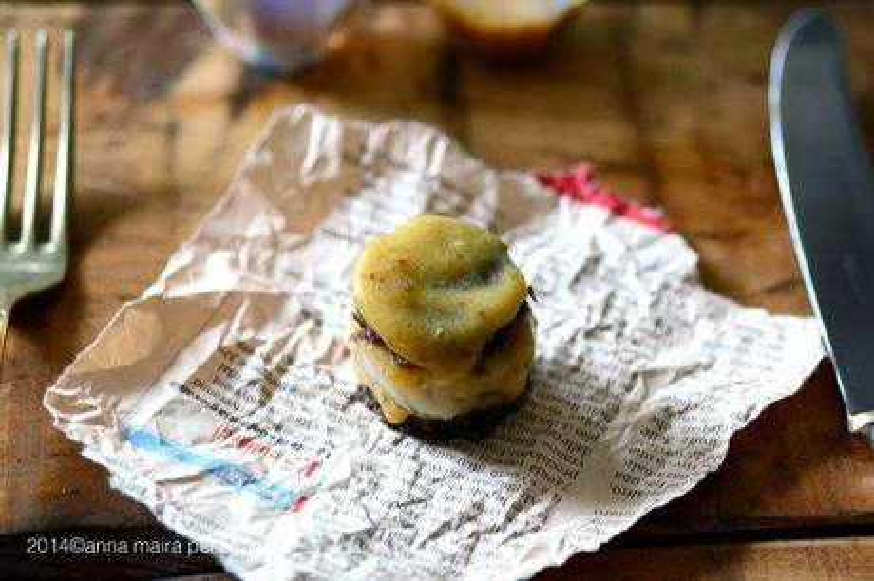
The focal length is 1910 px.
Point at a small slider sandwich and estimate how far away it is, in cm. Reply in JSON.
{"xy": [441, 327], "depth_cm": 40.5}
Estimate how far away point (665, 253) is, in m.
0.469
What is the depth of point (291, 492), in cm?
40.5
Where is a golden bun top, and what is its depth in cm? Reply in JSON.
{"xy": [437, 291], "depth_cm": 41.1}
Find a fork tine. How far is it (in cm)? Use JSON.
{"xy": [35, 147], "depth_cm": 47.4}
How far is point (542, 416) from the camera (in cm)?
42.7
